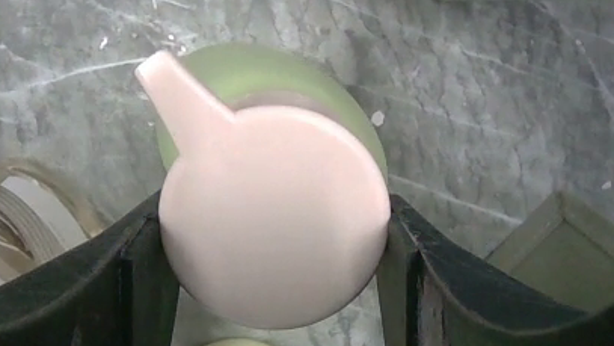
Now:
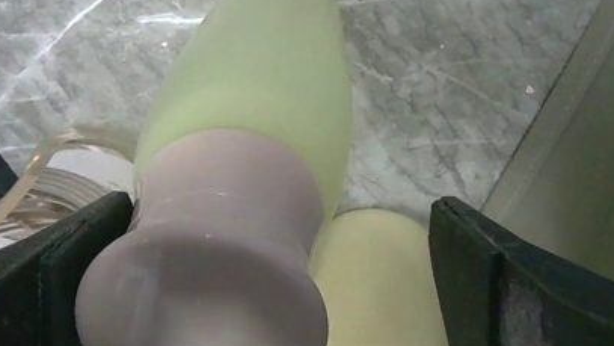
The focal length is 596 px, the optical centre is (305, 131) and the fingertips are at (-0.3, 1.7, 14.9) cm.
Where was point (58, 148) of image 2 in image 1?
[10, 173]
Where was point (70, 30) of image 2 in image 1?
[73, 77]
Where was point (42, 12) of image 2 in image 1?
[57, 51]
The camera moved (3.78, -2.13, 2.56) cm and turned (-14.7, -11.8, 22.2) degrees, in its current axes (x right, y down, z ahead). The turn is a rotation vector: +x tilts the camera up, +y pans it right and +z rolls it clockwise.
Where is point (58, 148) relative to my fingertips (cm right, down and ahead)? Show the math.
In image 1: (10, 173)
Lens distortion: small
Without the rotation = (10, 173) rotated by (14.7, 11.8, -22.2) degrees = (155, 103)
Shift in x = 155 - 58 = 97 px
Pixels from centre = 155 - 305 = -150 px
Depth = (focal length * move right - pixels from centre * move ahead) / shift = (596 * 3.78 - (-150) * 2.56) / 97 = (2252.88 - (-384)) / 97 = 2636.88 / 97 = 27.2 cm
Right of the camera = (x - centre x) * depth / focal length = (58 - 305) * 27.2 / 596 = -11.3 cm
Down from the camera = (y - centre y) * depth / focal length = (148 - 131) * 27.2 / 596 = 0.8 cm
Offset = (right, down, depth) - fingertips = (-11.3, 0.8, 27.2) - (-0.3, 1.7, 14.9) = (-11.0, -0.9, 12.3) cm
If I closed now, would that point be between the fingertips? no
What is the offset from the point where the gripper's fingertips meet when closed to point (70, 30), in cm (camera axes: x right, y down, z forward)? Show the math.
In image 1: (73, 77)
Lens distortion: small
Without the rotation = (73, 77) rotated by (14.7, 11.8, -22.2) degrees = (165, -4)
Shift in x = 165 - 70 = 95 px
Pixels from centre = 165 - 305 = -140 px
Depth = (focal length * move right - pixels from centre * move ahead) / shift = (596 * 3.78 - (-140) * 2.56) / 95 = (2252.88 - (-358.4)) / 95 = 2611.28 / 95 = 27.5 cm
Right of the camera ≈ -11.0 cm
Down from the camera ≈ -4.7 cm
Offset = (right, down, depth) - fingertips = (-11.0, -4.7, 27.5) - (-0.3, 1.7, 14.9) = (-10.7, -6.4, 12.6) cm
If I closed now, would that point be between the fingertips? no
